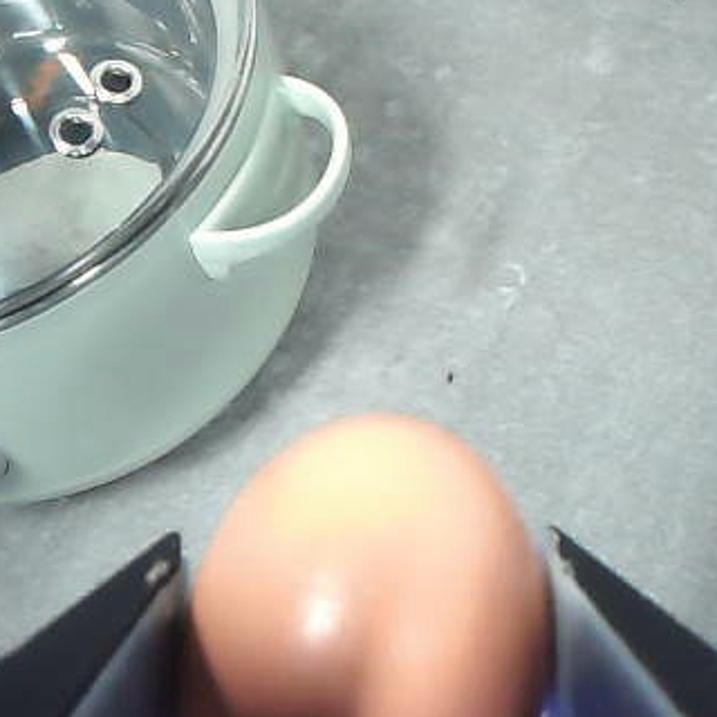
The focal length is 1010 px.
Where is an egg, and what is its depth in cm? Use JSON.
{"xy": [368, 657], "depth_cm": 9.7}
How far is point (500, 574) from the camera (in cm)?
10.7
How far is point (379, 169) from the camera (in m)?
0.48
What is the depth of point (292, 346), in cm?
44.0
